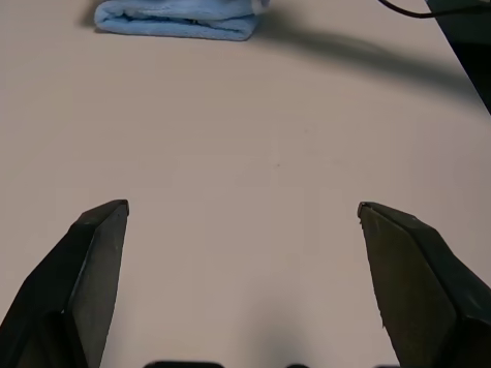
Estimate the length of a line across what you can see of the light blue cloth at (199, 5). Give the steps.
Actual size ≈ 16.9 cm
Edge pixels: (100, 5), (267, 5)
Size in pixels = 267 - 100 = 167 px
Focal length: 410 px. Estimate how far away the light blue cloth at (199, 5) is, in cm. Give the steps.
Distance from the camera = focal length * actual size / size in pixels = 410 * 16.9 / 167 = 41.5 cm
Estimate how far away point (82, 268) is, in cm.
8.6
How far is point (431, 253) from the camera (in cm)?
8.5
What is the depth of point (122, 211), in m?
0.117
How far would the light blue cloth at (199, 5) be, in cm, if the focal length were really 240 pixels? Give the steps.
Distance from the camera = focal length * actual size / size in pixels = 240 * 16.9 / 167 = 24.3 cm
